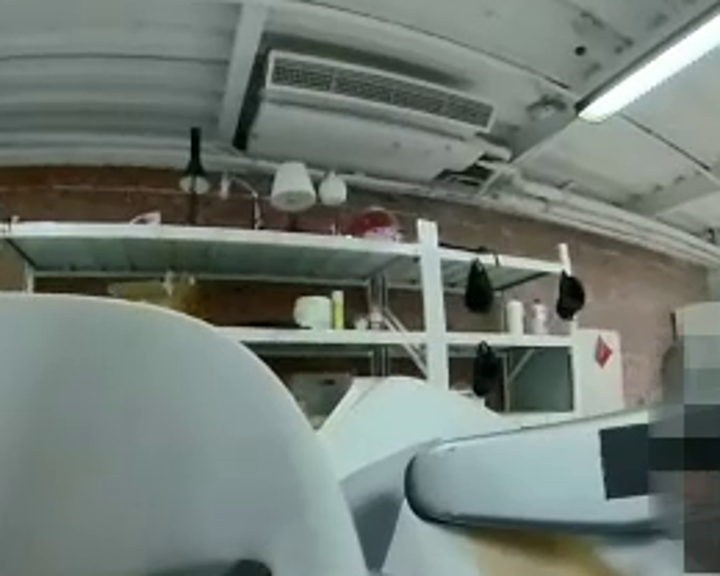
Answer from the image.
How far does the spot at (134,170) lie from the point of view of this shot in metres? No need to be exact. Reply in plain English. The spot at (134,170) appears at a camera distance of 2.2 meters.
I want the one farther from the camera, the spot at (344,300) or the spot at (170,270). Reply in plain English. Of the spot at (344,300) and the spot at (170,270), the one farther from the camera is the spot at (344,300).
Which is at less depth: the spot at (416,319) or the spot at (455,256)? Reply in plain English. Of the two, the spot at (416,319) and the spot at (455,256), the one nearest the camera is the spot at (455,256).
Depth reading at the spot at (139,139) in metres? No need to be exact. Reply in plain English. Judging by eye, the spot at (139,139) is 2.1 meters from the camera.
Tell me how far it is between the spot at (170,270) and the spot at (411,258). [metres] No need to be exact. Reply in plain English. distance from the spot at (170,270) to the spot at (411,258) is roughly 1.2 meters
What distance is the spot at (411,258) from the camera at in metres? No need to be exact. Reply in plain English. The depth of the spot at (411,258) is 2.1 meters.
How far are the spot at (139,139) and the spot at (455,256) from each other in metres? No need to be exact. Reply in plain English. The direct distance between the spot at (139,139) and the spot at (455,256) works out to 1.8 meters.
